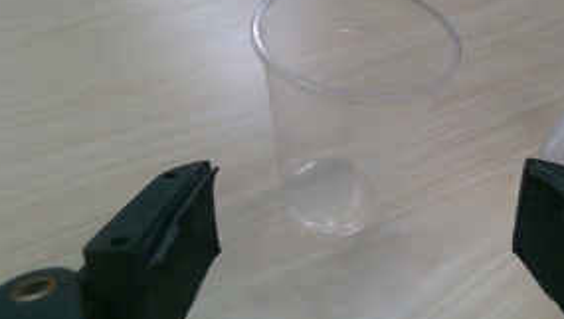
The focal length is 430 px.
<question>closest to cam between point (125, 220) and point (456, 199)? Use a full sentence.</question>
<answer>Between point (125, 220) and point (456, 199), the one more in the foreground is point (125, 220).</answer>
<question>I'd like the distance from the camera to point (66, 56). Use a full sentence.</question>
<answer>From the lens, point (66, 56) is about 27.6 centimeters away.</answer>
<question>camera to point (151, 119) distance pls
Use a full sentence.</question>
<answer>Seen from the camera, point (151, 119) lies at a depth of 24.2 centimeters.</answer>
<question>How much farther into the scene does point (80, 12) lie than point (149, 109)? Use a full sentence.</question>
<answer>Taking point (149, 109) as the reference, point (80, 12) is farther away by 6.2 centimeters.</answer>
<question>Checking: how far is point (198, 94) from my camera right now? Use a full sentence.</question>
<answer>Point (198, 94) is at a depth of 25.7 centimeters.</answer>
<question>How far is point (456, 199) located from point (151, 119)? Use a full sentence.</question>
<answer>The distance of point (456, 199) from point (151, 119) is about 16.8 centimeters.</answer>
